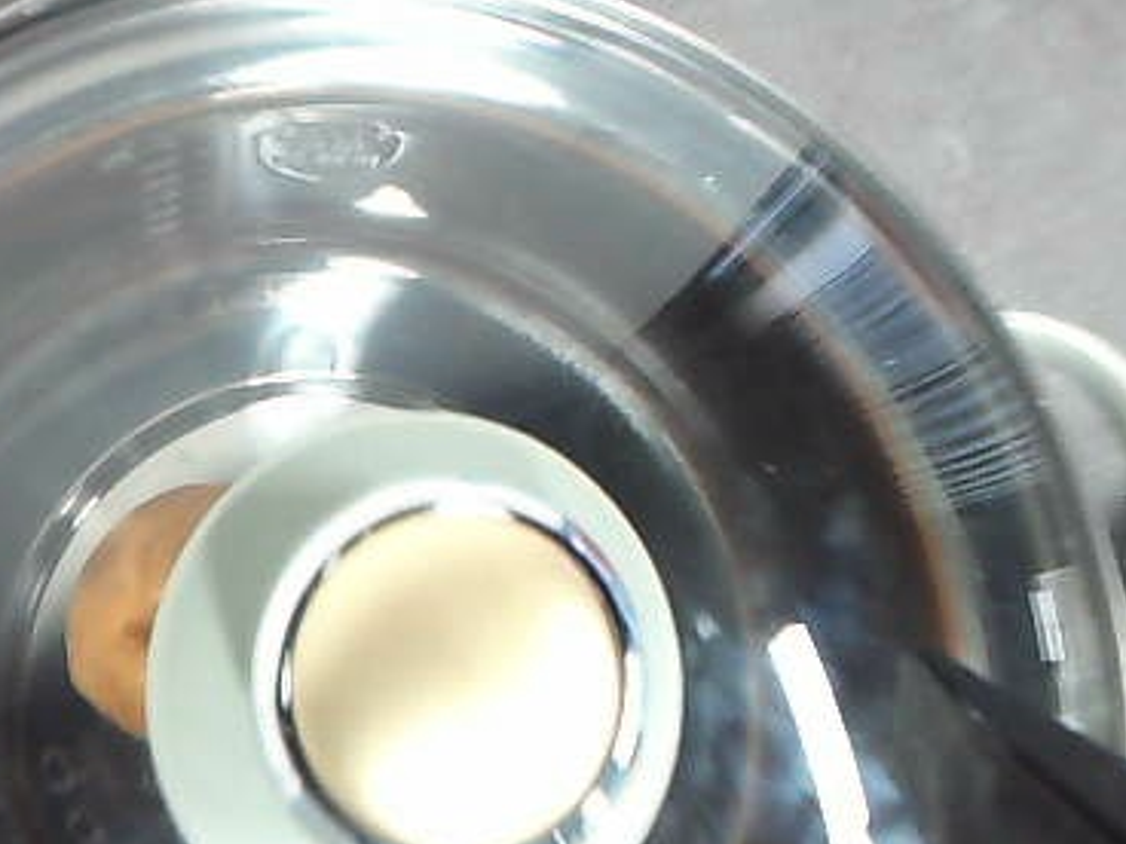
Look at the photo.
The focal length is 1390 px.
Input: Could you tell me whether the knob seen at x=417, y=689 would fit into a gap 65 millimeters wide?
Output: yes
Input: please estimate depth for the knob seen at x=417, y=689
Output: I'd estimate 15.8 centimeters.
